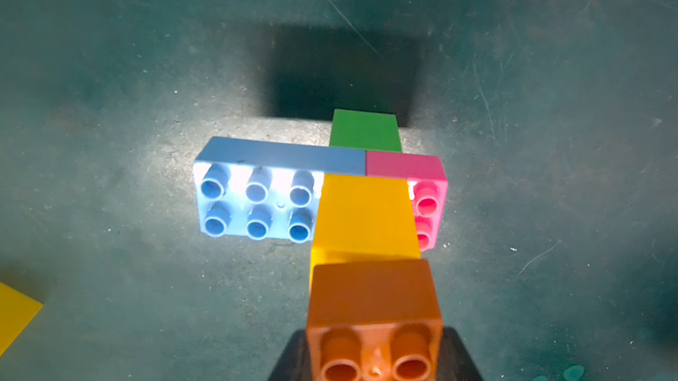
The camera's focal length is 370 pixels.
> In the camera's picture, would you move the gripper up or down to point at the long blue brick at (258, 181)?
up
> Is my end effector aligned on the pink brick at (420, 169) inside 1 centimetre?
no
> how far ahead along the gripper direction is the pink brick at (420, 169)
A rough figure will do. Write numbers in words.
six centimetres
> How far is the green brick at (361, 130) from the fingertips, broken down into sideways, up-down and forward-back? A rough figure will do. Write numbers in words.
zero centimetres left, then two centimetres up, then nine centimetres forward
> How far forward along the tool axis does the long blue brick at (258, 181) sit relative to the gripper's fingertips? A rough figure will do. Write numbers in words.
five centimetres
> How far should the hand move laterally to line up with the long blue brick at (258, 181)? A rough figure will do. Write numbers in words.
four centimetres left
